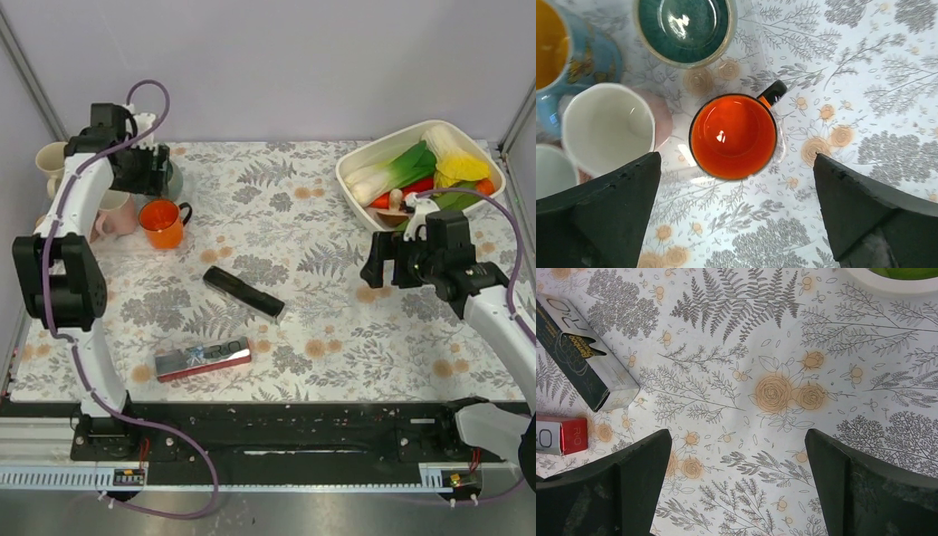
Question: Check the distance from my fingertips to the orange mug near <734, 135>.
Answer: About 19.0 cm.

